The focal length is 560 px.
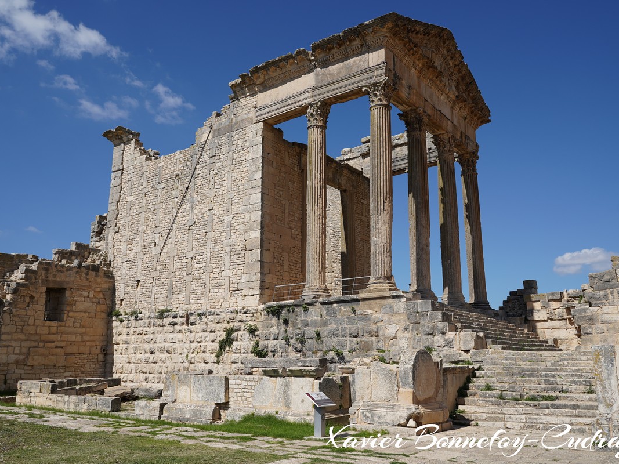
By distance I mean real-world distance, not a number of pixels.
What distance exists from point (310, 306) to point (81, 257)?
451 inches

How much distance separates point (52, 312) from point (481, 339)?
16128 mm

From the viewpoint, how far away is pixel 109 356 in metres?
21.7

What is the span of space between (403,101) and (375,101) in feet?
5.77

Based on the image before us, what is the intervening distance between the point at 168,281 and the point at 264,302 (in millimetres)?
4786

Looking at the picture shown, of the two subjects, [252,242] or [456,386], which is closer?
[456,386]

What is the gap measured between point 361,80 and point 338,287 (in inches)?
351

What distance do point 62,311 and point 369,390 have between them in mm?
15236

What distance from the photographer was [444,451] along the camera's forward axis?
7643 mm

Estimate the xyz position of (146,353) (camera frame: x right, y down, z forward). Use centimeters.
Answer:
(-598, 446, 2036)

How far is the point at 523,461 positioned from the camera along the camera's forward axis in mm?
6913

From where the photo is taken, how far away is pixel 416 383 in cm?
933

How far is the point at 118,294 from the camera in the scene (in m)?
22.4

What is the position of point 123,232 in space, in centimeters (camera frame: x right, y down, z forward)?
(-774, 1, 2303)

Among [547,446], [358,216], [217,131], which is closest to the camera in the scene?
[547,446]

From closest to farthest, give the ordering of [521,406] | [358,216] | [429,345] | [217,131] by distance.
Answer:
[521,406]
[429,345]
[217,131]
[358,216]

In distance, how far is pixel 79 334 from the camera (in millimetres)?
21237

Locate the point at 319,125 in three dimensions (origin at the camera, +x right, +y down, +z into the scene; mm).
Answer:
(334, -3428, 17980)

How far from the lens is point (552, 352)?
13.4 m

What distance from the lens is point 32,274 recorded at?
791 inches

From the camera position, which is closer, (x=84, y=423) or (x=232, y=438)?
(x=232, y=438)

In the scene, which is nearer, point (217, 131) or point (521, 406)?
point (521, 406)

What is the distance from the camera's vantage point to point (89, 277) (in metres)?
21.9
